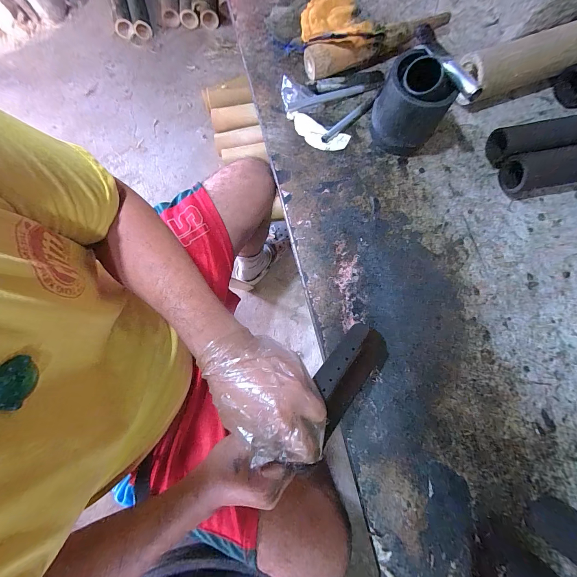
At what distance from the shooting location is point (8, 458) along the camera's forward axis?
0.167 meters

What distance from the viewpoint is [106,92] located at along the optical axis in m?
1.136

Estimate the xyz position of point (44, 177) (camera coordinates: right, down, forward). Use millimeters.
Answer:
(-190, -87, 212)

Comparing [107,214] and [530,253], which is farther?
[530,253]

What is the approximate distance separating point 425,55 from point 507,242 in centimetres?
30.9

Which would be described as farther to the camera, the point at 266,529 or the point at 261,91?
the point at 261,91

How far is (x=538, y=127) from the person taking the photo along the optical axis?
0.436 metres

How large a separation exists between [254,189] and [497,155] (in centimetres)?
42.7

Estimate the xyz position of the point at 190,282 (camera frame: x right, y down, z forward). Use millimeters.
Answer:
(-106, -6, 295)

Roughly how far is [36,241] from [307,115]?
0.455 m

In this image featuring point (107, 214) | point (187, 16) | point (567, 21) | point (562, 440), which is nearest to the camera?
point (107, 214)

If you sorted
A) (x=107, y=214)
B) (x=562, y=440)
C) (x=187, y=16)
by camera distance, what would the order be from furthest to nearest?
(x=187, y=16) → (x=562, y=440) → (x=107, y=214)

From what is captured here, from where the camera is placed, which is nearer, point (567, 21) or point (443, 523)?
point (443, 523)

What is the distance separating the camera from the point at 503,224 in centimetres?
45.6

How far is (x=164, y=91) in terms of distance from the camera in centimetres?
113.8

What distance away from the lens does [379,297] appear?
43.8cm

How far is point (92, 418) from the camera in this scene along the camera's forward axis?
0.775 feet

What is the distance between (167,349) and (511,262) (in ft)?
1.782

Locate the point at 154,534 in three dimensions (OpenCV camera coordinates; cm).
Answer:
(-13.4, 24.7, 27.4)

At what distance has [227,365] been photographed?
25.7cm

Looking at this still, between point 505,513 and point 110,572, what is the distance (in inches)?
19.17

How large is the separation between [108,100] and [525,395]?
161.9cm

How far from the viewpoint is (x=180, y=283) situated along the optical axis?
28.9 centimetres
